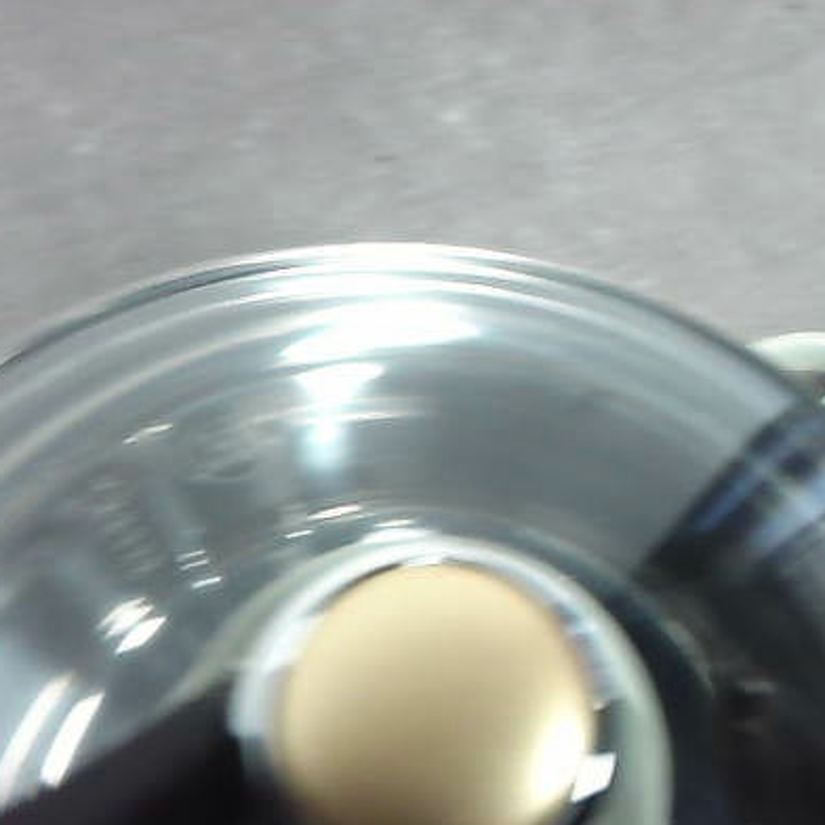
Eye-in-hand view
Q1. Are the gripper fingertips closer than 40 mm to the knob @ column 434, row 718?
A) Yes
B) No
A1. A

